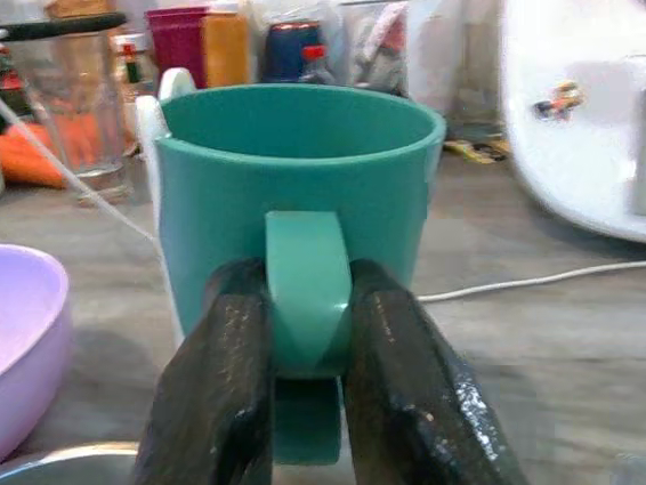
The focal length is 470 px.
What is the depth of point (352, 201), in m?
0.098
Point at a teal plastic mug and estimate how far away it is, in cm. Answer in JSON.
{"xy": [299, 217], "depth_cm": 9.4}
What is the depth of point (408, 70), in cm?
50.6
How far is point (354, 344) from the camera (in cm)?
7.4
